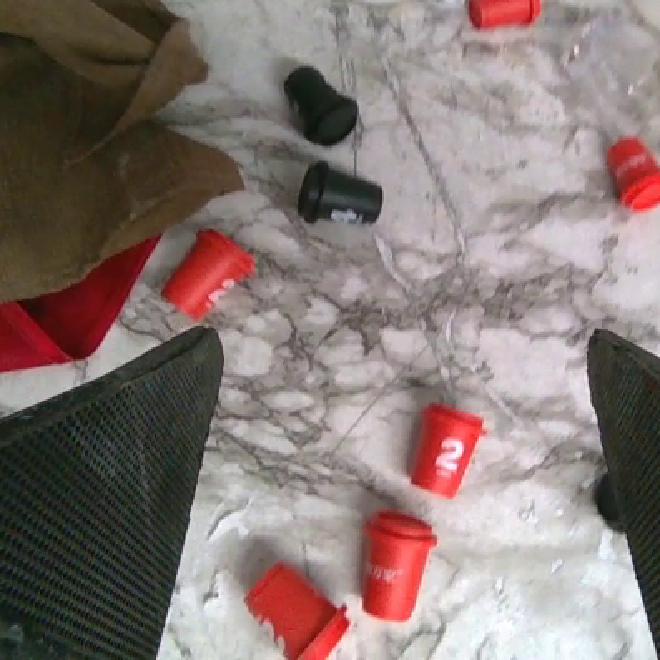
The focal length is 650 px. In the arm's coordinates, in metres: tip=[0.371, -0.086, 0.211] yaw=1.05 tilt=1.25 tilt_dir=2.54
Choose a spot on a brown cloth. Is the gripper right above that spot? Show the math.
Brown cloth: at (30, 52)
Spot straight below the gripper: (298, 437)
Gap right in the image ≈ -0.150 m
Gap up in the image ≈ 0.181 m
Image right, in the arm's axes = (cos(yaw), sin(yaw)) = (cos(1.05), sin(1.05)) = (0.498, 0.867)
Image up, in the arm's axes = (-sin(yaw), cos(yaw)) = (-0.867, 0.498)
Move = gap right * image right + gap up * image up = -0.150 * (0.498, 0.867) + 0.181 * (-0.867, 0.498) = (-0.232, -0.040) m
Goal = tip + move = (0.371, -0.086) + (-0.232, -0.040) = (0.139, -0.126) m
Distance to move = sqrt((-0.232)^2 + (-0.040)^2) = 0.235 m
Lined up (within 0.02 m)? 0.235 >= 0.02, so no
